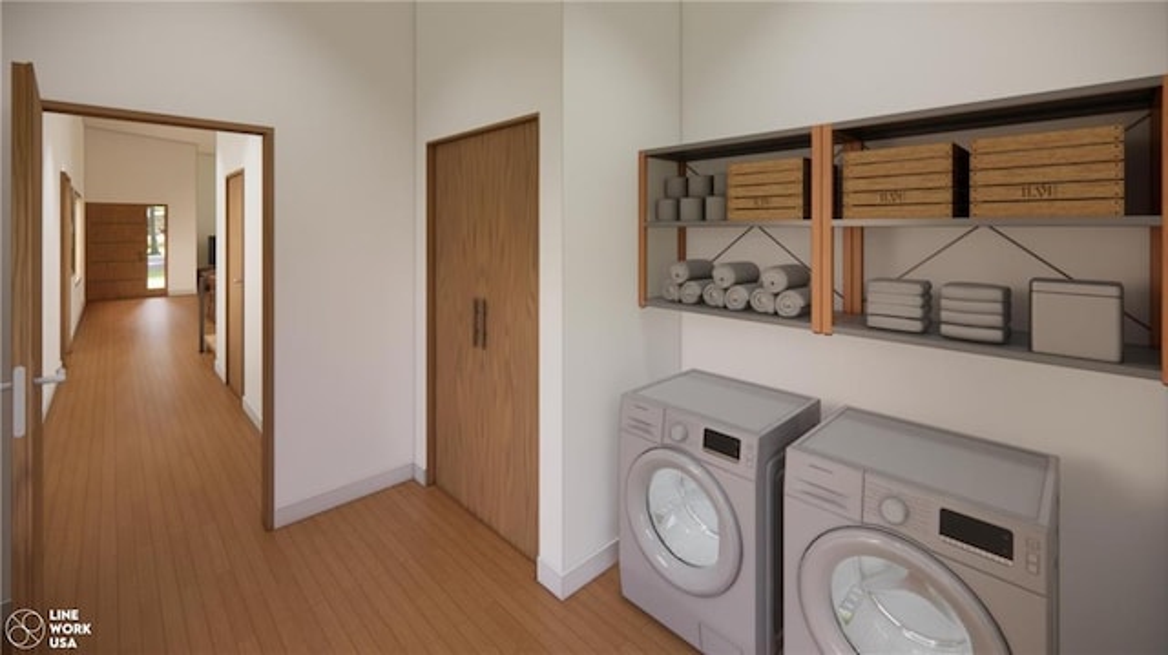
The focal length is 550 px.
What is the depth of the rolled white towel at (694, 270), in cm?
250.0
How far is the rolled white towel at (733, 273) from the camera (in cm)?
233.8
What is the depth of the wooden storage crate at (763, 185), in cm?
214.6
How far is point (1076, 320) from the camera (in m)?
1.468
